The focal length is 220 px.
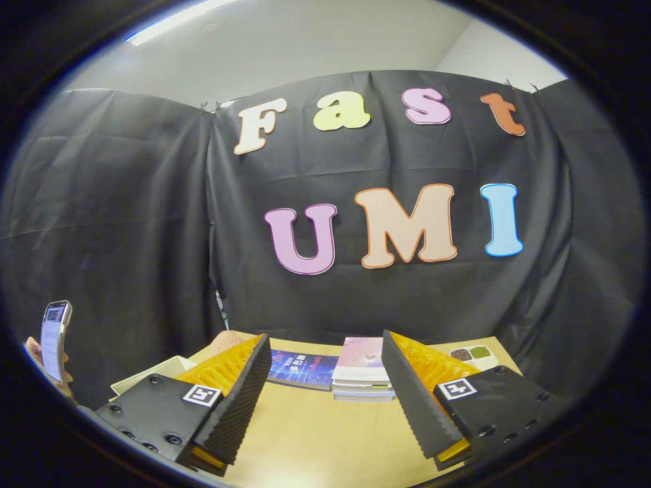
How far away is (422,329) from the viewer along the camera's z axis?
757mm

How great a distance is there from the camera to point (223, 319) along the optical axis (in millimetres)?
1035

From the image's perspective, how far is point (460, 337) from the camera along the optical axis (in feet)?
2.317

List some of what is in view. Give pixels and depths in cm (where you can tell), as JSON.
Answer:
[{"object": "phone screen", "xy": [53, 339]}, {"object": "book covers", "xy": [303, 369], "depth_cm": 57.6}]

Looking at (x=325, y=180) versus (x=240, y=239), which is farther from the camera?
(x=240, y=239)

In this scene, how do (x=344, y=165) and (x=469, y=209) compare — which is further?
(x=344, y=165)

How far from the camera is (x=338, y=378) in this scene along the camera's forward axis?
18.11 inches

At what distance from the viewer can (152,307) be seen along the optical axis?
2.258 ft

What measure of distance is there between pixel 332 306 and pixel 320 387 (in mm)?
407

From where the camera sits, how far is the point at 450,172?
0.685 meters

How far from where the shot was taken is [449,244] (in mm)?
711

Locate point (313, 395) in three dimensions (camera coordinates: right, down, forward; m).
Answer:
(-0.035, 0.483, 0.483)

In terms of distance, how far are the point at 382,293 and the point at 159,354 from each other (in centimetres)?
100.9

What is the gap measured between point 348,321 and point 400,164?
28.68 inches

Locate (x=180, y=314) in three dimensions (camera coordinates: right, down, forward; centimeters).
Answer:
(-67.9, 37.0, 83.0)

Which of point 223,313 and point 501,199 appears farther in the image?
point 223,313

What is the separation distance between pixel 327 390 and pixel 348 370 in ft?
0.331

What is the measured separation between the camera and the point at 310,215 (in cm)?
85.5
